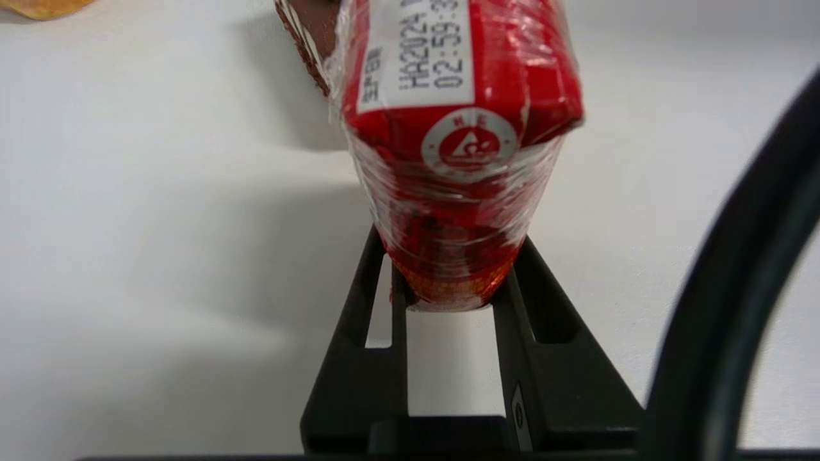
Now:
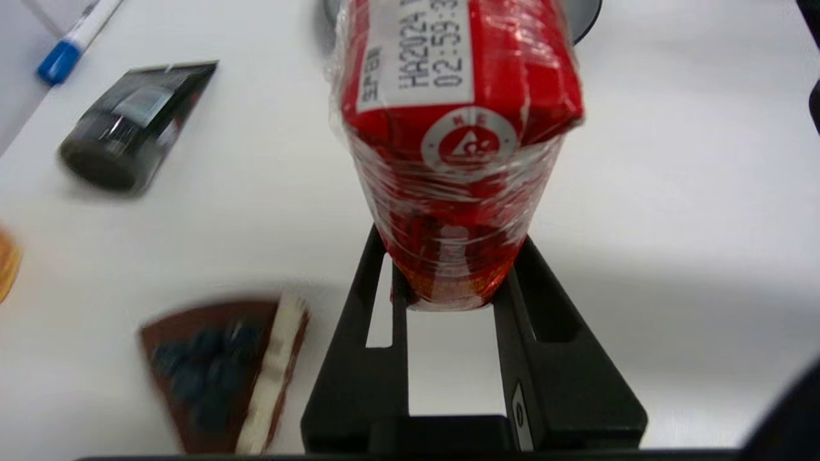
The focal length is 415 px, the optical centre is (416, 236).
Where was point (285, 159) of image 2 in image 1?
out of view
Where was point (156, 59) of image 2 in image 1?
out of view
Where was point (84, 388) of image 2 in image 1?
[198, 60]
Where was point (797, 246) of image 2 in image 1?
out of view
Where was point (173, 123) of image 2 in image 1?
out of view
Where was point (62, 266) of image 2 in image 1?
out of view
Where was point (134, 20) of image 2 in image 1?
out of view
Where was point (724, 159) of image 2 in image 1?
out of view
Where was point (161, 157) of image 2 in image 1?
out of view
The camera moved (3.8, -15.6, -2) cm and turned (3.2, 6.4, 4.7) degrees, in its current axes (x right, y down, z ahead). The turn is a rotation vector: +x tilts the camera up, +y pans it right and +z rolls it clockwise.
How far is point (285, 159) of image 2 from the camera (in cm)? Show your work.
In image 1: out of view, so can't triangulate
Depth by eye ≈ 29.5 cm
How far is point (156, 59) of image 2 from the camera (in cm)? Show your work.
In image 1: out of view, so can't triangulate
Depth by eye ≈ 35.6 cm
